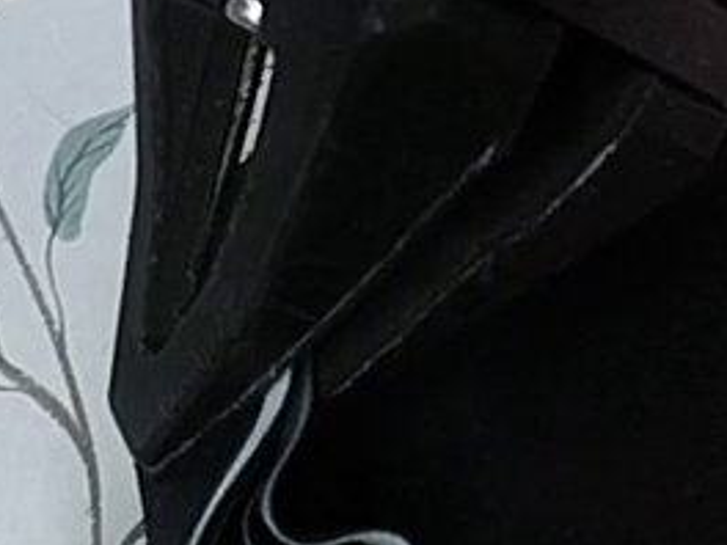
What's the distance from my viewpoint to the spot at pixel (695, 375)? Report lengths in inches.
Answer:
Approx. 5.7 inches
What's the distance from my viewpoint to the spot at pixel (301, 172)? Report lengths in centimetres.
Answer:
Approx. 8.4 centimetres
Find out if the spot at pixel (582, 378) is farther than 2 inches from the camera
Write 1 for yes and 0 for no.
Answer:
1
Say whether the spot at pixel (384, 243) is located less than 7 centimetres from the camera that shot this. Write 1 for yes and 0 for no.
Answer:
0
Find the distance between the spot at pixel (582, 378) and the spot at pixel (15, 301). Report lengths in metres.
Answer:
Approx. 0.092 metres
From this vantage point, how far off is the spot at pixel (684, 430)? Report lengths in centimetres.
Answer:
Approx. 14.1 centimetres
